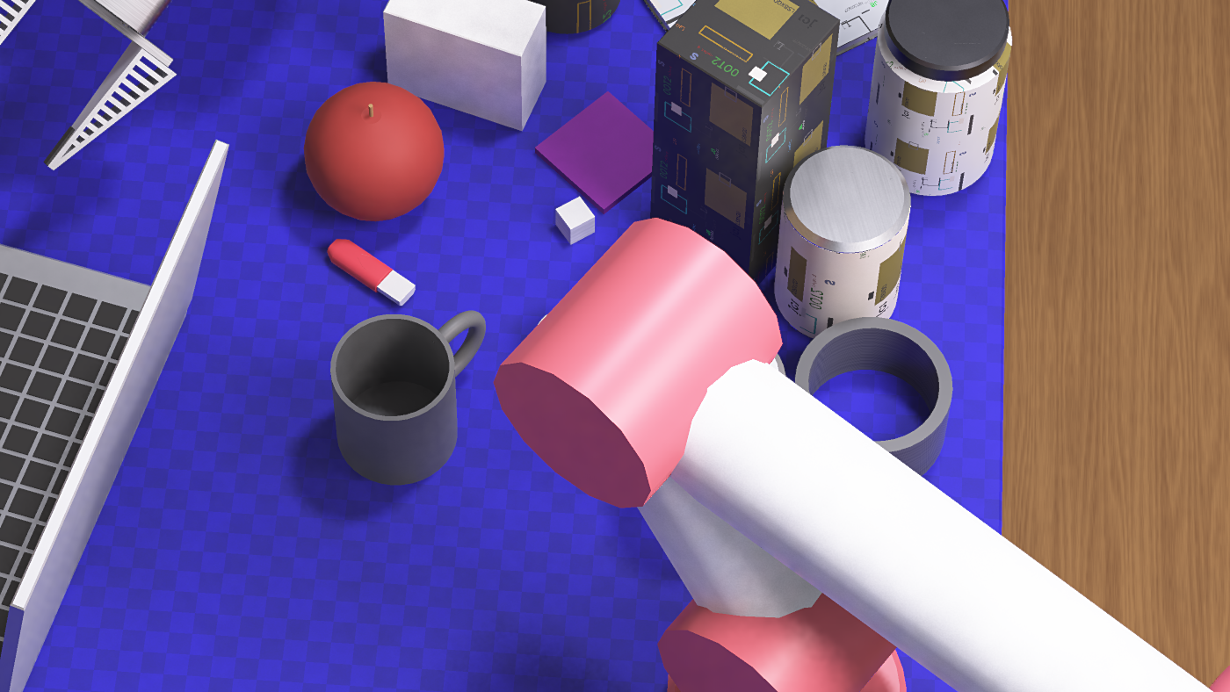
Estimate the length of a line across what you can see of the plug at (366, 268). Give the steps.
True size: about 5.9 cm
Endpoints: (331, 245), (409, 297)
Apparent size = sqrt((409 - 331)^2 + (297 - 245)^2) = 94 px
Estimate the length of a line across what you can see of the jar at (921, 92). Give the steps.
True size: about 7.8 cm
Endpoints: (871, 86), (1000, 102)
Apparent size = sqrt((1000 - 871)^2 + (102 - 86)^2) = 130 px
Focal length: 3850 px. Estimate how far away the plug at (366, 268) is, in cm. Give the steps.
Depth = focal length * true size / apparent size = 3850 * 5.9 / 94 = 241.6 cm
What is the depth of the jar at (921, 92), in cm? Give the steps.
Depth = focal length * true size / apparent size = 3850 * 7.8 / 130 = 231.0 cm
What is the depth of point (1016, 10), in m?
3.220
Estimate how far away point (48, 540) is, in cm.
200.7
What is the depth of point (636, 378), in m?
1.915
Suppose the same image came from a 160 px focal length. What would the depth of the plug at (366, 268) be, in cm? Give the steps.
Depth = focal length * true size / apparent size = 160 * 5.9 / 94 = 10.0 cm
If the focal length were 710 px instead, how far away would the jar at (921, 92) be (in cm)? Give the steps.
Depth = focal length * true size / apparent size = 710 * 7.8 / 130 = 42.6 cm
